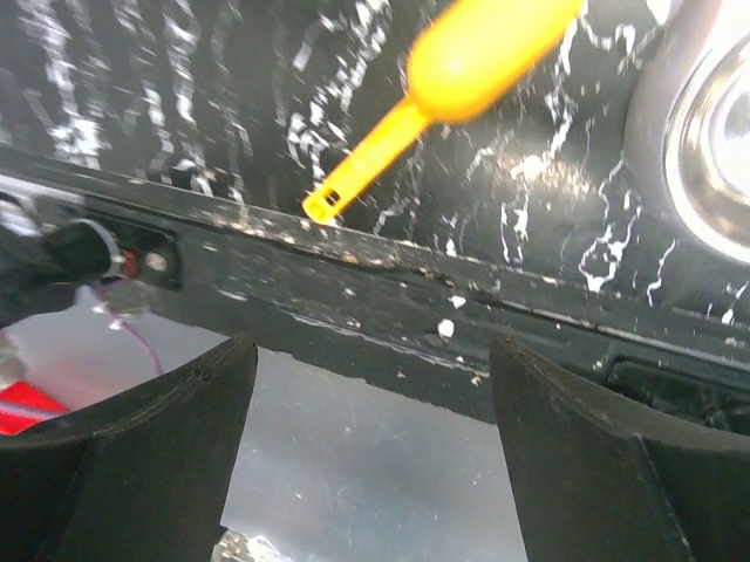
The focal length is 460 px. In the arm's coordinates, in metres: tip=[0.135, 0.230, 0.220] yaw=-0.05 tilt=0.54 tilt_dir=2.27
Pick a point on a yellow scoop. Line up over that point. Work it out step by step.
Yellow scoop: at (483, 43)
Spot straight below the gripper: (486, 186)
Offset right in the image ≈ -0.004 m
Offset up in the image ≈ 0.089 m
Image right, in the arm's axes = (cos(yaw), sin(yaw)) = (cos(-0.05), sin(-0.05)) = (0.999, -0.050)
Image up, in the arm's axes = (-sin(yaw), cos(yaw)) = (0.050, 0.999)
Move = offset right × image right + offset up × image up = -0.004 × (0.999, -0.050) + 0.089 × (0.050, 0.999) = (0.000, 0.089) m
Goal = tip + move = (0.135, 0.230) + (0.000, 0.089) = (0.135, 0.319) m
Distance to move = √(0.000² + 0.089²) = 0.089 m
Already lined up (within 0.02 m)? 0.089 ≥ 0.02, so no
